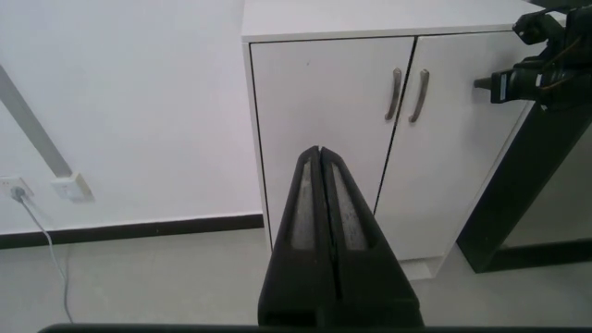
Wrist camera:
- camera depth of the surface at (118, 43): 22.0 inches
- depth to the surface at (359, 98): 16.4 inches
- the surface at (141, 235) depth (from camera): 35.6 inches
